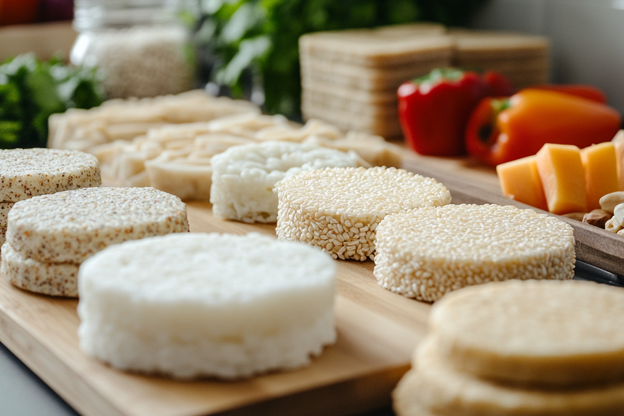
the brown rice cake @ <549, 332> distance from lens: 0.485 m
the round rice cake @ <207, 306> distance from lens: 0.512 m
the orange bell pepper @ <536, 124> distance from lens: 0.755 m
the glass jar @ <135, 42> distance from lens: 0.923 m
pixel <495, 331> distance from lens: 0.485 m
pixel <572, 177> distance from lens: 0.648 m
